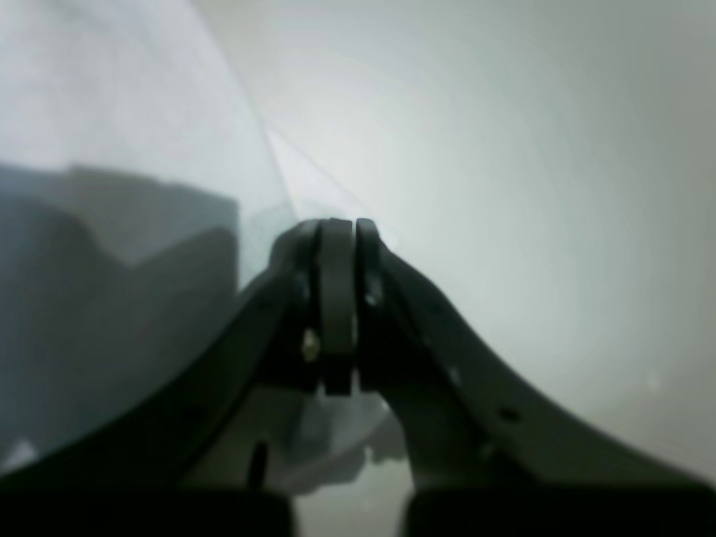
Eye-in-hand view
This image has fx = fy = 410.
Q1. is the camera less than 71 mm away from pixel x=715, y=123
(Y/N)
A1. N

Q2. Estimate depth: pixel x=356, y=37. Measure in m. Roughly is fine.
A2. 0.11

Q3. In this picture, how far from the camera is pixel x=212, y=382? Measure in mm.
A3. 65

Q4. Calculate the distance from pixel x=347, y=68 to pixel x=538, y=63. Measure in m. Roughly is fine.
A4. 0.06

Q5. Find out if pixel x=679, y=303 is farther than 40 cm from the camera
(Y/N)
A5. N

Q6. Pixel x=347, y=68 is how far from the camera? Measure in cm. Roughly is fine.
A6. 11

